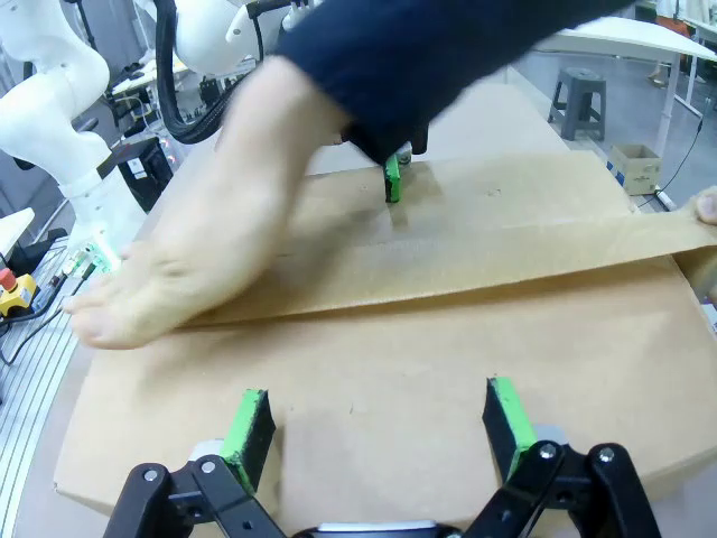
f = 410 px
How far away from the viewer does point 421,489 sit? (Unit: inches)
Looks like 5.0 inches.
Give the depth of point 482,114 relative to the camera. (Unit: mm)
About 586 millimeters from the camera.
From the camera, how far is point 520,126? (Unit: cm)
I'd say 54.2 centimeters.
